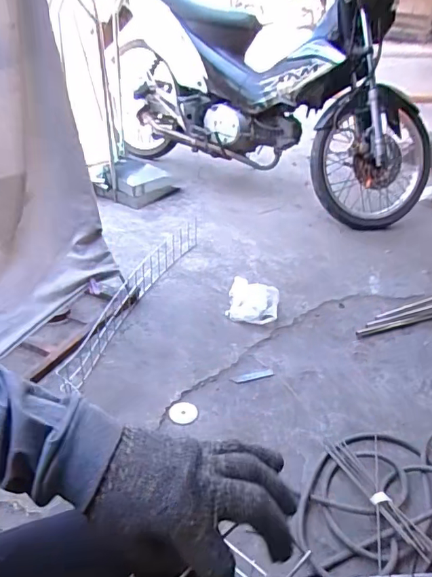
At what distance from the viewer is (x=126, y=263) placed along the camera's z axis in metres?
1.824

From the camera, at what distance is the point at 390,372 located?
1347 millimetres

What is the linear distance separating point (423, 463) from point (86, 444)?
0.981m

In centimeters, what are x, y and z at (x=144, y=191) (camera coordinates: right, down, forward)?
(-31.2, -41.5, 220.9)

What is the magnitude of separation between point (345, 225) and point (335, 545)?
144.9 centimetres

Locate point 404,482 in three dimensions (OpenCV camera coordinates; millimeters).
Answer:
(425, 435, 1014)

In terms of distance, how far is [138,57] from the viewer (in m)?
2.440

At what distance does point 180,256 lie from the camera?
6.139ft

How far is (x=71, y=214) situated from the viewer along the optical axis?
144.1 cm

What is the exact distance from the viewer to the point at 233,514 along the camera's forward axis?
312 mm

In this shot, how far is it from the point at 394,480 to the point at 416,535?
0.147 m

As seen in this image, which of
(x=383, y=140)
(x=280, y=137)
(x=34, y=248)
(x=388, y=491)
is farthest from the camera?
(x=280, y=137)

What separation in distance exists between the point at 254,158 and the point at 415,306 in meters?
1.162

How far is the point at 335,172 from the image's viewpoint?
205.4cm

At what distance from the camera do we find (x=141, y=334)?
1415 mm

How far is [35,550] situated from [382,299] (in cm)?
147.5

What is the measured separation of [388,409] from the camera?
121.7cm

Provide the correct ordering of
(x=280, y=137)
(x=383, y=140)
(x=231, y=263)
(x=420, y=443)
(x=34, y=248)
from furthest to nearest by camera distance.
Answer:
(x=280, y=137) → (x=383, y=140) → (x=231, y=263) → (x=34, y=248) → (x=420, y=443)

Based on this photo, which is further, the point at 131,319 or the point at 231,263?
the point at 231,263

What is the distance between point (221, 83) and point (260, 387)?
1.488m

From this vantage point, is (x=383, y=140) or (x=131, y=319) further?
(x=383, y=140)

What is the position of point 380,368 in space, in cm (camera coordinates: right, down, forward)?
(48.2, 23.4, 135.9)
